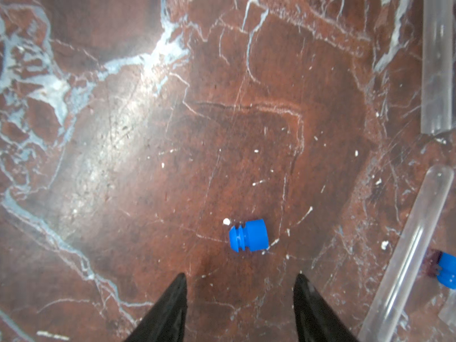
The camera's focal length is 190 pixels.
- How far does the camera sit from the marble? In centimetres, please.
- 11.1 cm, roughly.
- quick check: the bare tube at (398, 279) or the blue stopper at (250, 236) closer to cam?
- The nearer one is the blue stopper.
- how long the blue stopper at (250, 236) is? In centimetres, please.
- My estimate is 2.2 cm.
